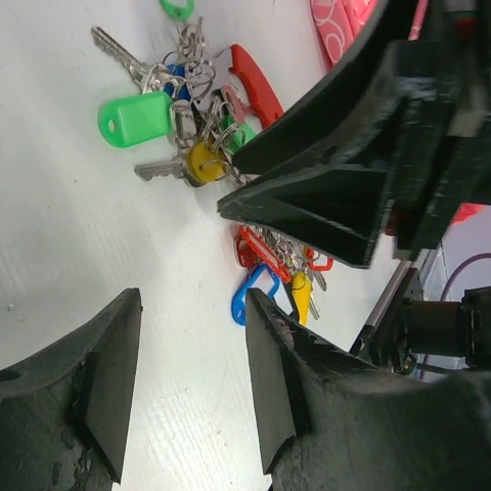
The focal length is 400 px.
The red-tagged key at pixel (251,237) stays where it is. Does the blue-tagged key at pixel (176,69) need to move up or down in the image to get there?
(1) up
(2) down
2
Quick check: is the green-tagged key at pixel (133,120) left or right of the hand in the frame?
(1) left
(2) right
1
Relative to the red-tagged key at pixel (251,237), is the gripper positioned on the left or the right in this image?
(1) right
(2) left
2
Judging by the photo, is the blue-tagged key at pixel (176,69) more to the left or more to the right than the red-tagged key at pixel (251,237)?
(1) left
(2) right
1
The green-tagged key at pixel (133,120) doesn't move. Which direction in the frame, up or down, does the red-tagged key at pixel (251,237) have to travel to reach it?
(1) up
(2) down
1
